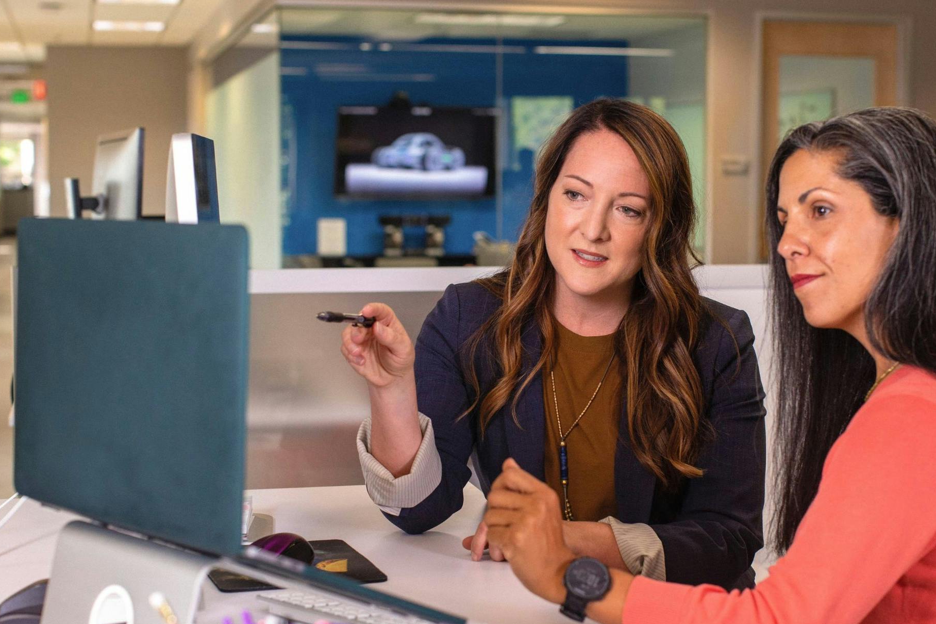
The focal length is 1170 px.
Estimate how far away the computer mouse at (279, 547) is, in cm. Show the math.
Edges: (252, 542), (313, 561)
Actual span ≈ 8.0 cm
Apparent span = √((313 − 252)² + (561 − 542)²) = 64 px
Depth = focal length × actual span / apparent span = 1170 × 8.0 / 64 = 146.2 cm
